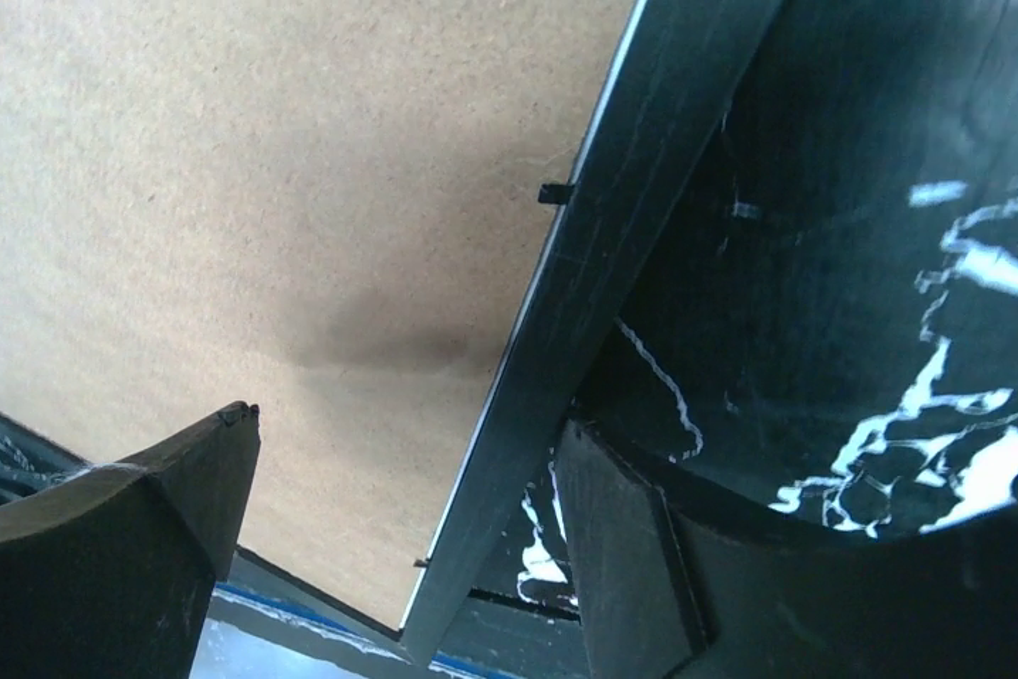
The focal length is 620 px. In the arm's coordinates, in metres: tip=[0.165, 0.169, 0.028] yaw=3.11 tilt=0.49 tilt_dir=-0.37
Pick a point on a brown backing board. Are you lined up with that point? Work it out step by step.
Brown backing board: at (186, 209)
Where the gripper would land: (425, 381)
Gap right in the picture ≈ -0.066 m
Gap up in the picture ≈ 0.035 m
Picture right, in the arm's axes = (cos(yaw), sin(yaw)) = (cos(3.11), sin(3.11)) = (-1.000, 0.032)
Picture up, in the arm's axes = (-sin(yaw), cos(yaw)) = (-0.032, -1.000)
Move = gap right × picture right + gap up × picture up = -0.066 × (-1.000, 0.032) + 0.035 × (-0.032, -1.000) = (0.065, -0.037) m
Target = tip + move = (0.165, 0.169) + (0.065, -0.037) = (0.230, 0.132) m
Distance to move = √(0.065² + (-0.037)²) = 0.075 m
Lined up (within 0.02 m)? 0.075 ≥ 0.02, so no
